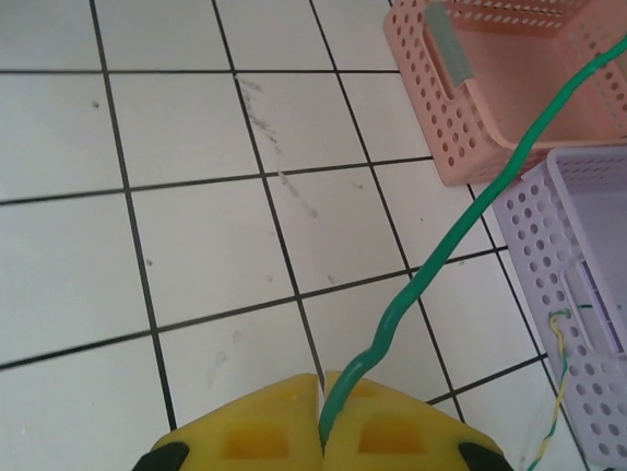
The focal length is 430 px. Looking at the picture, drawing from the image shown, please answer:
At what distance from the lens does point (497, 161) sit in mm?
358

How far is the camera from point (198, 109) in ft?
1.11

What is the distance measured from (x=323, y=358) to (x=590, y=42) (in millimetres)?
507

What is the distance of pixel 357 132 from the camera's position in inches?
15.35

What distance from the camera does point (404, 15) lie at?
1.350 feet

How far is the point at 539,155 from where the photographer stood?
0.36 meters

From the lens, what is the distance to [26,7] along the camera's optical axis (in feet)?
1.05

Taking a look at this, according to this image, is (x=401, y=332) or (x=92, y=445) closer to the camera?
(x=92, y=445)

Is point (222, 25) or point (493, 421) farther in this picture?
point (222, 25)

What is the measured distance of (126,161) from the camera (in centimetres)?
30.4

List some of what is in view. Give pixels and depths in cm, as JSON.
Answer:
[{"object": "lilac basket", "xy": [558, 256], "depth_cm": 34.6}]

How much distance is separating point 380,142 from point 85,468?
0.33 metres

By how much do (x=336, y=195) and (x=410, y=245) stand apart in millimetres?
75

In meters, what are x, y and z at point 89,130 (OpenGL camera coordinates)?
(-0.159, 0.074, -0.303)

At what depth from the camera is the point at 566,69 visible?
54.0cm

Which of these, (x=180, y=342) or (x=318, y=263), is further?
(x=318, y=263)

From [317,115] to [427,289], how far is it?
0.18m

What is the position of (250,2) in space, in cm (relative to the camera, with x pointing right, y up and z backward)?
(-5.8, 21.7, -40.0)
